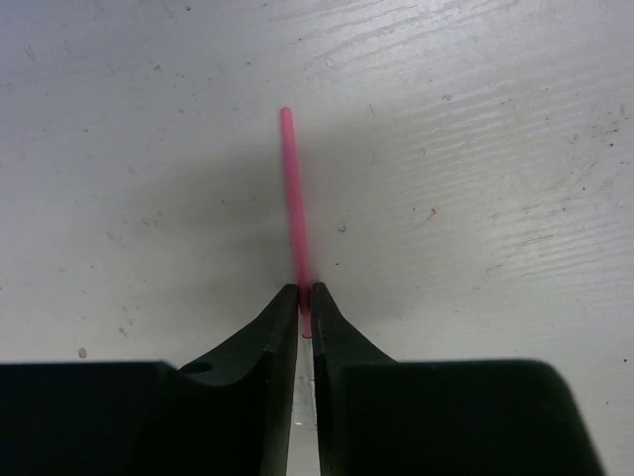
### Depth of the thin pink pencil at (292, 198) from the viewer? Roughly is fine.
5 in

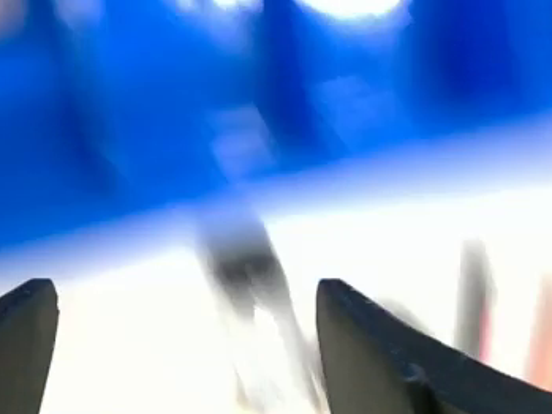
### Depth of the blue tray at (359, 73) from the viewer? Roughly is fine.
12 in

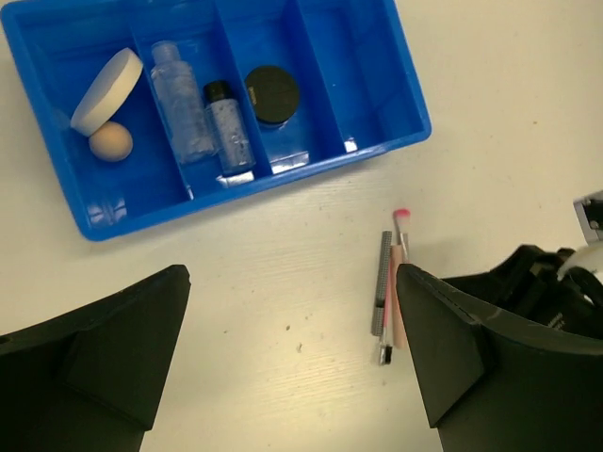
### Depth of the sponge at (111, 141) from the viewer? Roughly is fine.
13 in

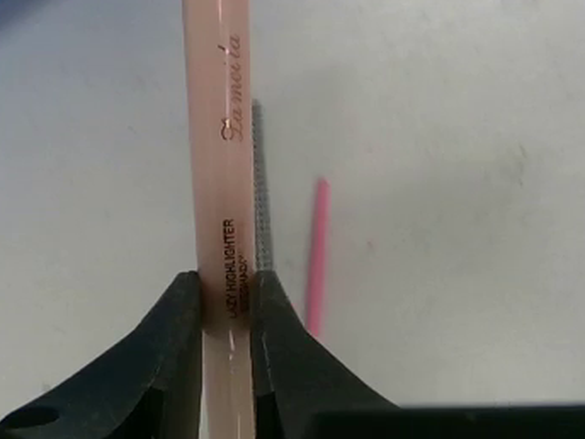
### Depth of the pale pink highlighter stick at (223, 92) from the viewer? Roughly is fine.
5 in

